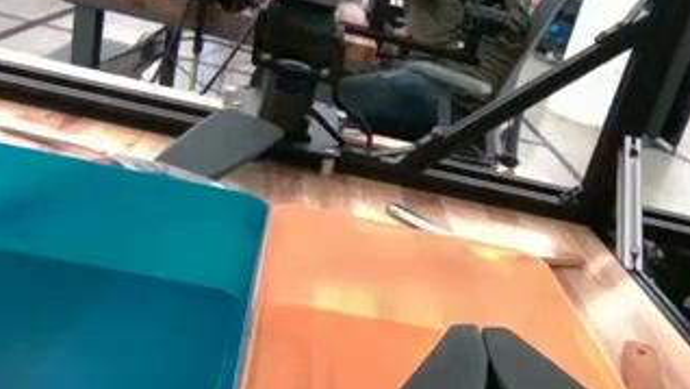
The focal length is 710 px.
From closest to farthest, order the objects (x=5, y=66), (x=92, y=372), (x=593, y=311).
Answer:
1. (x=92, y=372)
2. (x=593, y=311)
3. (x=5, y=66)

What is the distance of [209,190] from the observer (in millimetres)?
466

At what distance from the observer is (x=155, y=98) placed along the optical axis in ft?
2.707

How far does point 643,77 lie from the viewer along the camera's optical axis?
0.778 meters

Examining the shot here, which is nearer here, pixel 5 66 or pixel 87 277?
pixel 87 277

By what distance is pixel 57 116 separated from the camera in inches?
30.38

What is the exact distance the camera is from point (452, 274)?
0.497 metres

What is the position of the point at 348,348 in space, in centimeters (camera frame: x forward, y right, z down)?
(44.5, 0.3, 9.9)

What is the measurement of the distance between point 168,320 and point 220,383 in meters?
0.070

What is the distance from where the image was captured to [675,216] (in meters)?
0.834

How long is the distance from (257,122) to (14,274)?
1.026 feet

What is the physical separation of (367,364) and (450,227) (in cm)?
32.4

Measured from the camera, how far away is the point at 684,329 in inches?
24.01

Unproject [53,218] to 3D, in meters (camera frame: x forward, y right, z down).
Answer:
(0.472, -0.186, 0.016)

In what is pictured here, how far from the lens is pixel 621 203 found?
2.560 feet

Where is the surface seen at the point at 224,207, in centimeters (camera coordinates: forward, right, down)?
(46.8, -7.7, 0.9)

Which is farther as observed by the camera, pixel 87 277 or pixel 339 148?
pixel 339 148

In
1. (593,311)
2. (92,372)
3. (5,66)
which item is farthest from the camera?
(5,66)

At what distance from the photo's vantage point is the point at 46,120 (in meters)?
0.758

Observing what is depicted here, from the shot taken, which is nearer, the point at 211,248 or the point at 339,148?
the point at 211,248

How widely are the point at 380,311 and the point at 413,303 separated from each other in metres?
0.024

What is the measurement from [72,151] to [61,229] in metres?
0.226

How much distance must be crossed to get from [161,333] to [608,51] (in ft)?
1.923
